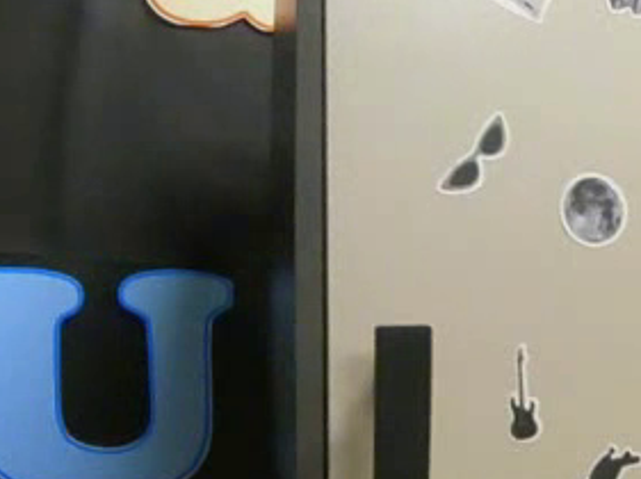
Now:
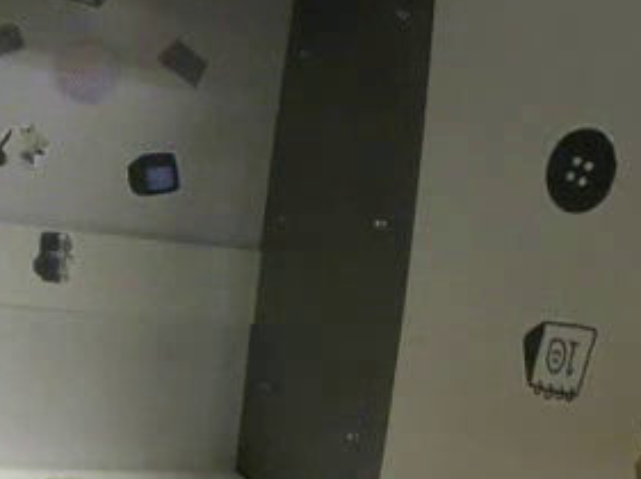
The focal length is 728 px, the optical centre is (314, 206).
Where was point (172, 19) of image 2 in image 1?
hidden
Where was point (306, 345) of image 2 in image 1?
out of view
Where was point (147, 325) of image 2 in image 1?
hidden
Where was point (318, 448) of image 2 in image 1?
out of view
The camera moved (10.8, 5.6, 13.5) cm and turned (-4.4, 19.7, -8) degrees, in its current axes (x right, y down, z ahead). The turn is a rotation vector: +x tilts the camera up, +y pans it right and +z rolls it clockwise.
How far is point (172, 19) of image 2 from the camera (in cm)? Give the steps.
Same point in image 1: hidden, so can't triangulate
Depth by eye ≈ 64.1 cm
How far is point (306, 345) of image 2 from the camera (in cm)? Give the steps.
Same point in image 1: out of view, so can't triangulate
Depth by eye ≈ 55.5 cm
